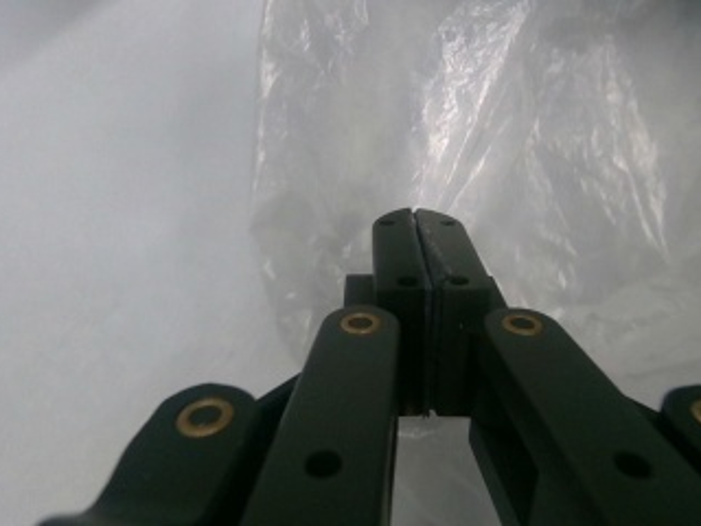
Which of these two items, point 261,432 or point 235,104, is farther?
point 235,104

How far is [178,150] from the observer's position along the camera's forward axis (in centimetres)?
12.7

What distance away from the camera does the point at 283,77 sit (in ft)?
0.433

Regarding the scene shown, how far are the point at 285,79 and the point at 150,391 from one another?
0.285 ft

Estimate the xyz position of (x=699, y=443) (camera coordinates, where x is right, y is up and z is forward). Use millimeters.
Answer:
(40, -21, 52)

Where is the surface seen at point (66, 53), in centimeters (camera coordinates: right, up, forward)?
(-7.9, 5.9, 13.8)

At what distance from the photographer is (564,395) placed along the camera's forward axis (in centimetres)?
5.8

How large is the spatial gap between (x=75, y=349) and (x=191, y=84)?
0.242 feet

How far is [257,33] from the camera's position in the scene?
0.134 meters

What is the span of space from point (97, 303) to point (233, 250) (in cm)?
3.5

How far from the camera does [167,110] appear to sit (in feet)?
0.427

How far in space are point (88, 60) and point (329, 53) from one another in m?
0.067

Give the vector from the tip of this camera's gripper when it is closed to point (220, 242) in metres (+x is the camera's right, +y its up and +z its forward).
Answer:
(-0.049, 0.007, 0.009)

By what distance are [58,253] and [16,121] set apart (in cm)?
4.1

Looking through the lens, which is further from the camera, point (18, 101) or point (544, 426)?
point (18, 101)

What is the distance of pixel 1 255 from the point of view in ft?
0.406

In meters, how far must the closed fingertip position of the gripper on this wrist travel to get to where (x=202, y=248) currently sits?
0.054

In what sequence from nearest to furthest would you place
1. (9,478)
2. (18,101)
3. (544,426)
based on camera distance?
(544,426)
(9,478)
(18,101)

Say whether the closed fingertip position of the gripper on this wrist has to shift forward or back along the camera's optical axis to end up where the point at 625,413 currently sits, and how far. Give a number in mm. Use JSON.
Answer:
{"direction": "back", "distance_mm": 56}

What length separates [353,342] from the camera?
7.3 centimetres

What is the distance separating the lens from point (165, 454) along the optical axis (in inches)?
2.19

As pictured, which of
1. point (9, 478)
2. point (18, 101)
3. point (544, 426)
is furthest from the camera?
point (18, 101)

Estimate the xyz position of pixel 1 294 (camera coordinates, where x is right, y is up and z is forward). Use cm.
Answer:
(-8.5, -0.8, 12.1)

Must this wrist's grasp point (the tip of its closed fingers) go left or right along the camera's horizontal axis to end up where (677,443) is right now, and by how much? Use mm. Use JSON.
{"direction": "right", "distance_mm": 22}

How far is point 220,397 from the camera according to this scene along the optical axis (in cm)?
6.5

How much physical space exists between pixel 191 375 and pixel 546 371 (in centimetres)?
8.0

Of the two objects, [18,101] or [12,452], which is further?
[18,101]
